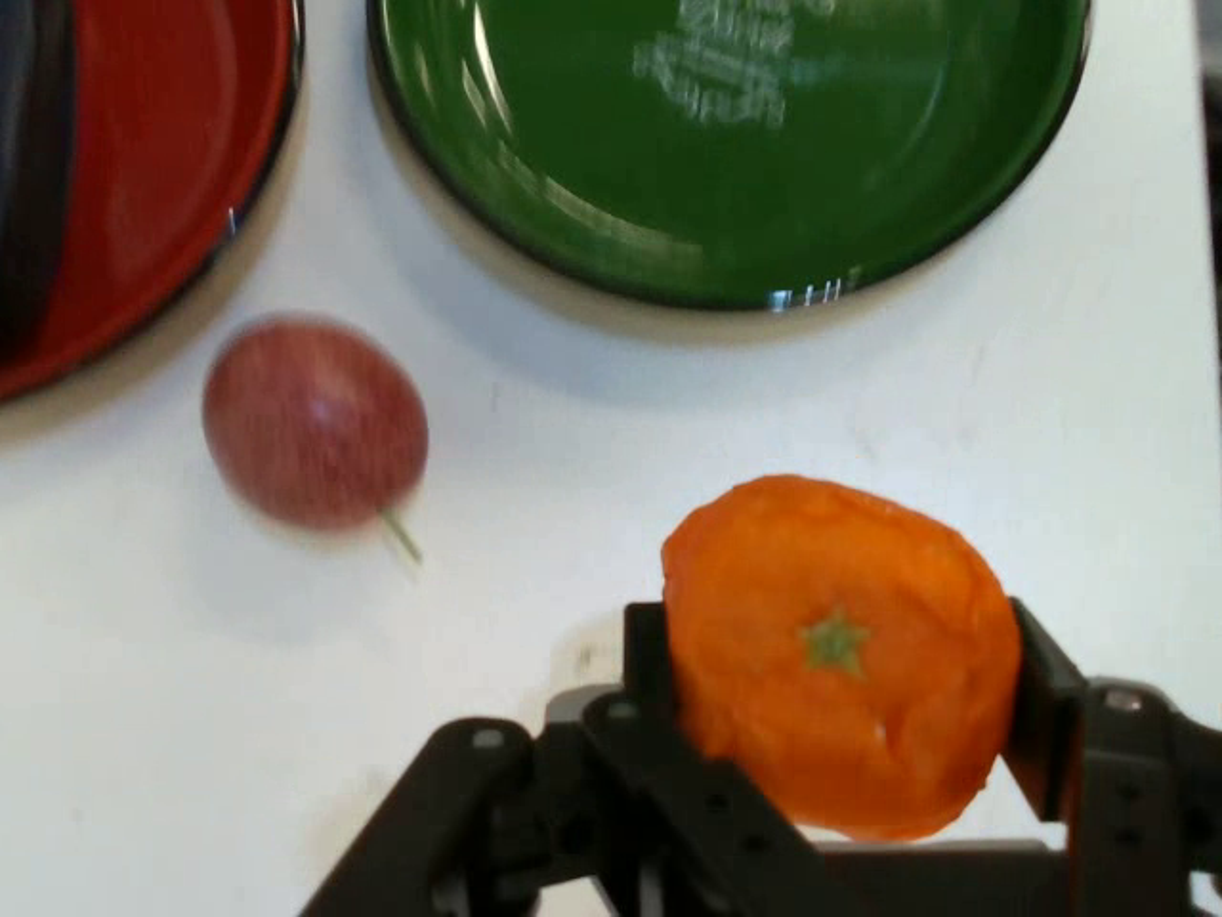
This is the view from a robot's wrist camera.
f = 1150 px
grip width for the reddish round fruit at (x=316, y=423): 6.5 cm
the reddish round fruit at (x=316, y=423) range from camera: 30.9 cm
